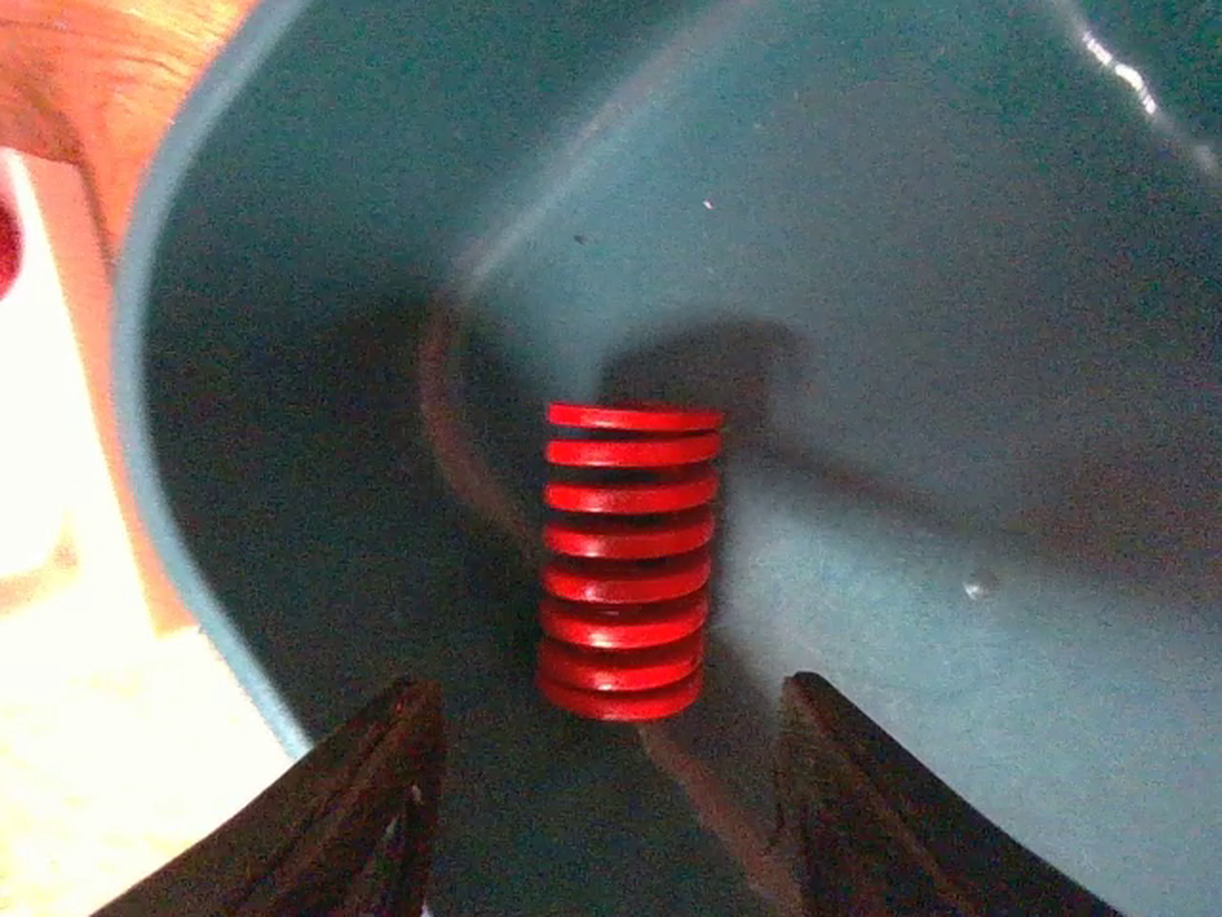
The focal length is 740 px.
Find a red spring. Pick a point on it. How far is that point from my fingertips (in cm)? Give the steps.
Where the fingertips would meet: at (611, 710), depth ≈ 9.6 cm
Red spring: at (631, 495), depth ≈ 11.7 cm
Ahead = object depth − fingertip depth = 11.7 − 9.6 = 2.1 cm
Right of the fingertips ≈ 0.3 cm
Down from the fingertips ≈ -2.7 cm
Distance = √(ahead² + right² + down²) = √(2.1² + 0.3² + (-2.7)²) = 3.4 cm
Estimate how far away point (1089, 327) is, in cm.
12.0
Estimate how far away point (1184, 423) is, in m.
0.12
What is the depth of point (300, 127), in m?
0.10
